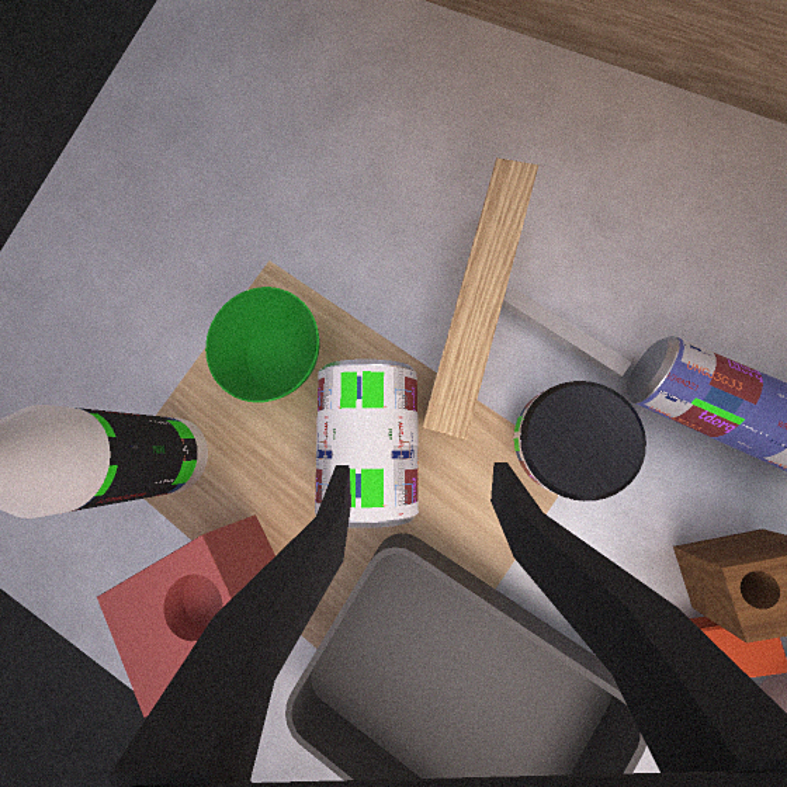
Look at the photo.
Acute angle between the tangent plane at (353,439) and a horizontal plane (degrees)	4
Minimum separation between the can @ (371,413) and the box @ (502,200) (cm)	0.5
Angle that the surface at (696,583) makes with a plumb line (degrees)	0
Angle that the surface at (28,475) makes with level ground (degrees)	61
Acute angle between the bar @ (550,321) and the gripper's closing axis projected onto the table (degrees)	38
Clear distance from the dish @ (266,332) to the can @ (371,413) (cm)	0.7
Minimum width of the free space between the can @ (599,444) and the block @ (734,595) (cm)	6.2
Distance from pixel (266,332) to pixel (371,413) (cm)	15.0
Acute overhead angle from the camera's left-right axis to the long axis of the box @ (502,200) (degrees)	74
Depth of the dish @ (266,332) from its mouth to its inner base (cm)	3.8
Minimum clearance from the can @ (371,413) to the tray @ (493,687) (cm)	1.7
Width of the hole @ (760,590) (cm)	2.2
